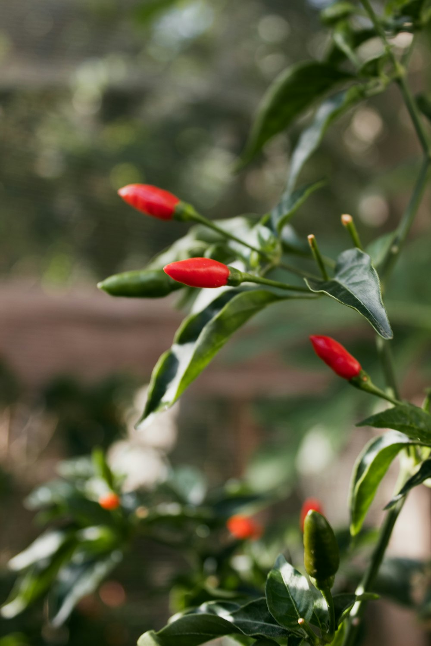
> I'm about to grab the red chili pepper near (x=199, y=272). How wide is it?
around 0.008 m
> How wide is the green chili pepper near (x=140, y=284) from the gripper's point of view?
around 0.009 m
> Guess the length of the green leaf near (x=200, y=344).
around 0.056 m
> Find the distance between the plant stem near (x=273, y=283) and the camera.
around 0.267 m
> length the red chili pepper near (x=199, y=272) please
around 0.019 m
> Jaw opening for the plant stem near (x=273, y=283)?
around 0.002 m
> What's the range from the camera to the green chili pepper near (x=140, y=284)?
around 0.286 m
